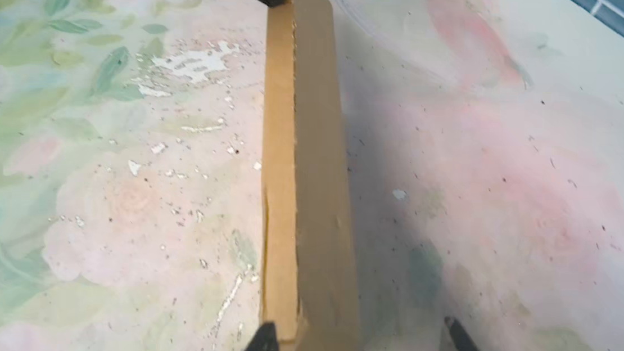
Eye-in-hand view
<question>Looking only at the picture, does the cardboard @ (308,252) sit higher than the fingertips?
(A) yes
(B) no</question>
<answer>(A)</answer>
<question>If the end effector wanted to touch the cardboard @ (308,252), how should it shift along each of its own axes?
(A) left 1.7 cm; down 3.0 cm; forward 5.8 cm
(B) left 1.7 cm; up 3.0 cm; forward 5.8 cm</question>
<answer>(A)</answer>
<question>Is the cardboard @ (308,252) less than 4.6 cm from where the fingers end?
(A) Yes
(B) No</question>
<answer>(B)</answer>
